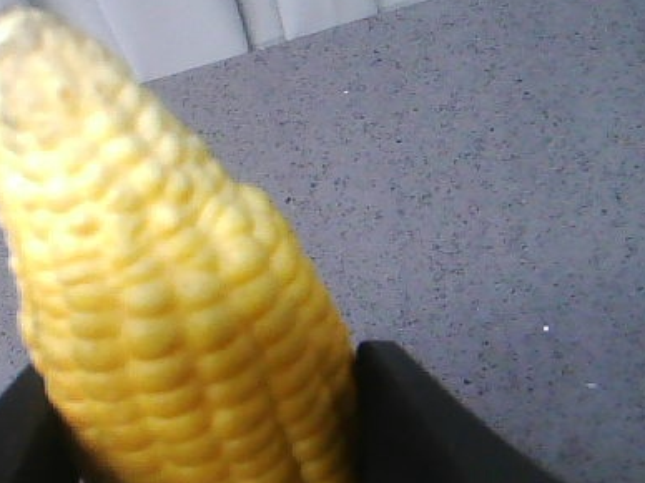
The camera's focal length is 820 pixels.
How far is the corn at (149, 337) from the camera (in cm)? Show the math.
Real span ≈ 3.6 cm
Endpoints: (45, 381), (315, 268)
Span in pixels = √((315 − 45)² + (381 − 268)²) = 293 px
Distance from the camera = focal length × real span / span in pixels = 820 × 3.6 / 293 = 10.1 cm
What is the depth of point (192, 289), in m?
0.092
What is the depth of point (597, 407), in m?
0.420
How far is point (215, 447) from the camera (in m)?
0.098
